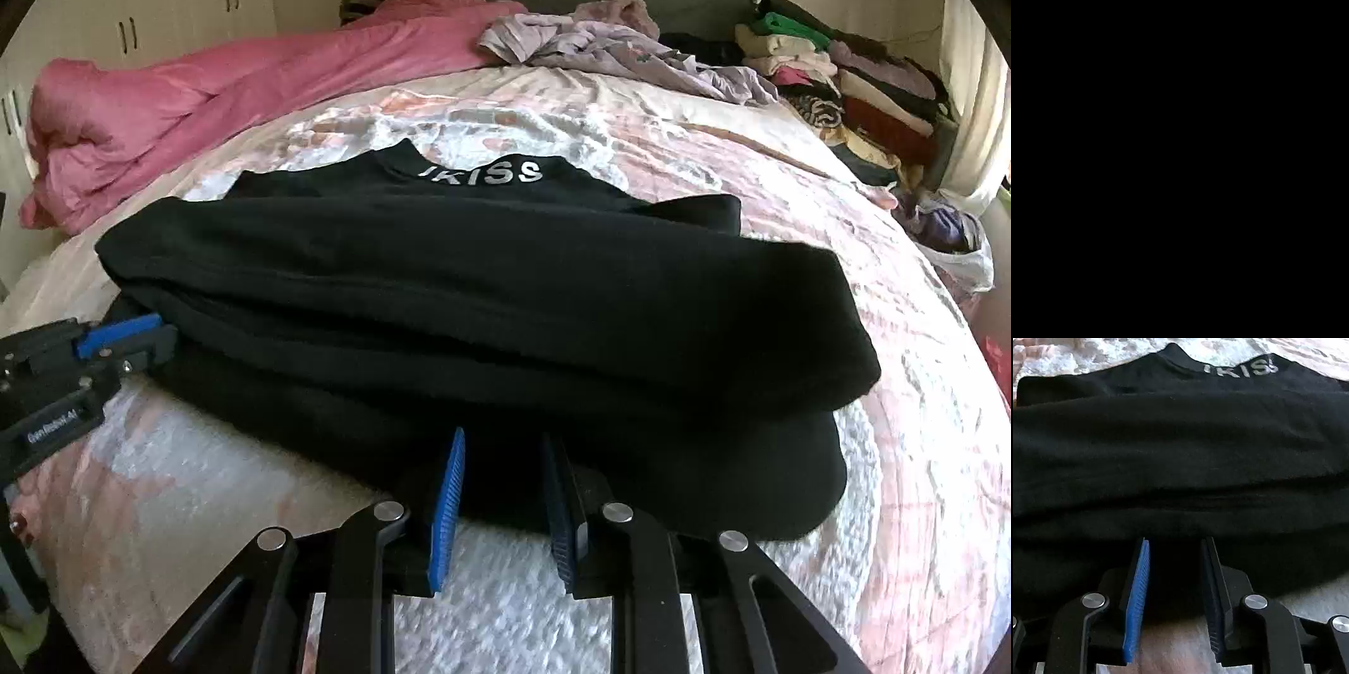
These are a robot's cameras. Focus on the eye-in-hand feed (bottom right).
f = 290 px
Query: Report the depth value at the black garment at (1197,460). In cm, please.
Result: 13.2
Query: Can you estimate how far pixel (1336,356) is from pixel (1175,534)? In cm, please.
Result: 45.5
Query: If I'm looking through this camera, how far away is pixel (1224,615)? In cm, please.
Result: 7.6
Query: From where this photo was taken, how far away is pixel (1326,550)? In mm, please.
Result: 139
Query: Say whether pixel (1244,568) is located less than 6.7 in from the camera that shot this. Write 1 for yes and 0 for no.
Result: 1
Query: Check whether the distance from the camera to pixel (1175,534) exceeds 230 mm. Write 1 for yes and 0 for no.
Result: 0
